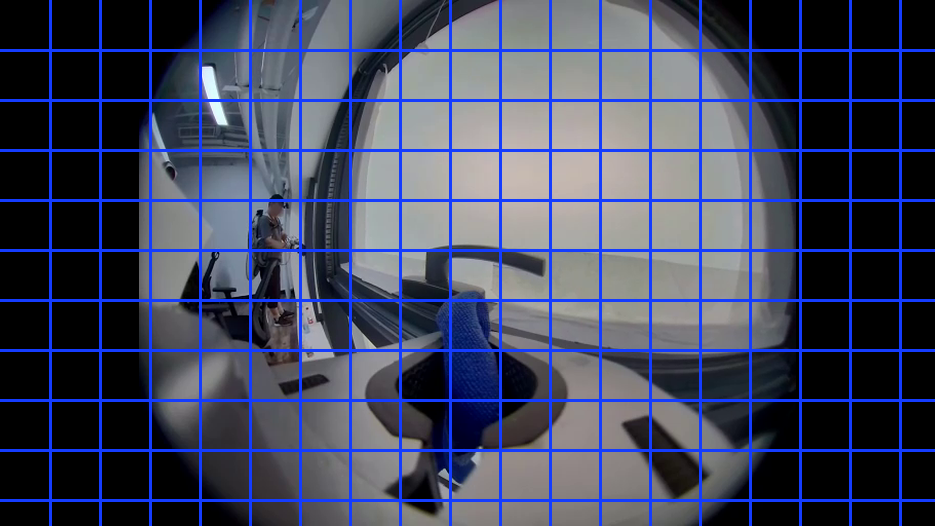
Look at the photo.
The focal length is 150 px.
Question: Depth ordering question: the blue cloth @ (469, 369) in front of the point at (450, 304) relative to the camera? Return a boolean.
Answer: True

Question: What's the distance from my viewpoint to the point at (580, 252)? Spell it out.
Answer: Eleven centimetres.

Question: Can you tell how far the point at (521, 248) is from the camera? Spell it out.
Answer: Fourteen centimetres.

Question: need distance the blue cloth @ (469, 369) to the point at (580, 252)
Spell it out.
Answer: Twelve centimetres.

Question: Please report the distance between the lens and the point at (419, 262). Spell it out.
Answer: Twenty-three centimetres.

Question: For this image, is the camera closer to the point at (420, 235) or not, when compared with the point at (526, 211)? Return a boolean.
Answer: False

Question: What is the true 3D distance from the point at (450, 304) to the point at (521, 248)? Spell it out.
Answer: Nine centimetres.

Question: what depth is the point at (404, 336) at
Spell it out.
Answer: Fourteen centimetres.

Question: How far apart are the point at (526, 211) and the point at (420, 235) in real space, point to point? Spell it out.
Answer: Fifteen centimetres.

